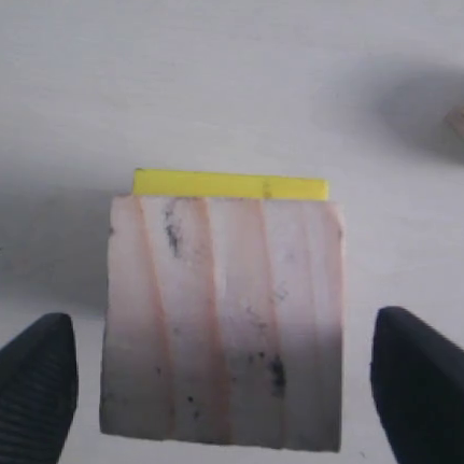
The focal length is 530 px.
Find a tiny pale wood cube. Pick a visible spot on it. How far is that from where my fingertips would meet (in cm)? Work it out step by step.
Where the fingertips would meet: pixel (224, 351), depth ~ 12.0 cm
Tiny pale wood cube: pixel (223, 351), depth ~ 10.8 cm
Forward = object depth - fingertip depth = 10.8 - 12.0 = -1.2 cm
Right of the fingertips ~ 0.0 cm
Down from the fingertips ~ -0.4 cm
Distance = sqrt(forward**2 + right**2 + down**2) = sqrt((-1.2)**2 + 0.0**2 + (-0.4)**2) = 1.3 cm
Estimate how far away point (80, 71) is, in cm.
31.4
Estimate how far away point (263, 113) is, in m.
0.306
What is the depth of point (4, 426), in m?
0.085
